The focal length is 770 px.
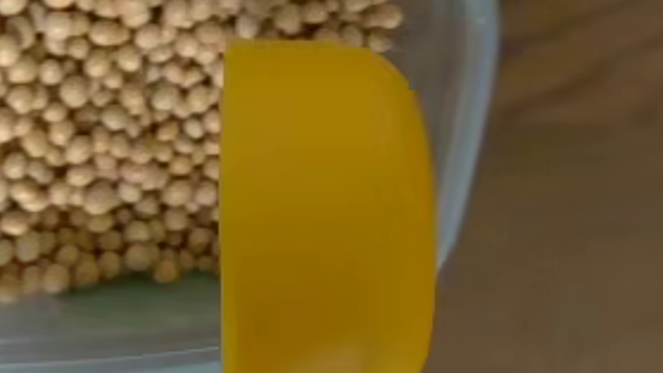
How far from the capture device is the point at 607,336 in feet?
1.215

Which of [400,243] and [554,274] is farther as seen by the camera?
[554,274]

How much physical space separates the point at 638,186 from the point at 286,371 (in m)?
0.272

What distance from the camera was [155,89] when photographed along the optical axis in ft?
0.590

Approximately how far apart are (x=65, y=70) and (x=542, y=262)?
22.9 centimetres

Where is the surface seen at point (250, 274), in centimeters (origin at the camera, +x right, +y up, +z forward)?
(-1.2, -1.2, 10.7)

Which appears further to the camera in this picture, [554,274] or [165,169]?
[554,274]

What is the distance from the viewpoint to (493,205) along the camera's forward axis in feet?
1.017

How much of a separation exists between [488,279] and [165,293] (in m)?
0.167

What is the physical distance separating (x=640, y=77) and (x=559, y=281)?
0.290 ft

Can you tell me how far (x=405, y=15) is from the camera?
0.652ft

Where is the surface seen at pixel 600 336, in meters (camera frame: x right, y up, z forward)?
(0.119, -0.068, 0.368)

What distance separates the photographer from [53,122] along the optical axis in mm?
167

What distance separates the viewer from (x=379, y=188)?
116 millimetres

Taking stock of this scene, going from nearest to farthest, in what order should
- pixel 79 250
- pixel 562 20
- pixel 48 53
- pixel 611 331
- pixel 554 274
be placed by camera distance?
pixel 48 53 < pixel 79 250 < pixel 562 20 < pixel 554 274 < pixel 611 331

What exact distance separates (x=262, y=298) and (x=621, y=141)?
0.842ft

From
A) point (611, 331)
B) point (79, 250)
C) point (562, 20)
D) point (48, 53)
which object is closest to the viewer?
point (48, 53)

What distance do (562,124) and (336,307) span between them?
0.222 meters

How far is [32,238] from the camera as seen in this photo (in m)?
0.174

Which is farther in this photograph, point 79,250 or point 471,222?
point 471,222

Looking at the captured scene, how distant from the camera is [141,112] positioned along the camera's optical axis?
0.590 ft

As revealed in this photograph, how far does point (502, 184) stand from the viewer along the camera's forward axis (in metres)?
0.308

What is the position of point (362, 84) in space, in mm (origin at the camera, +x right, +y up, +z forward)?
(4, 16, 123)
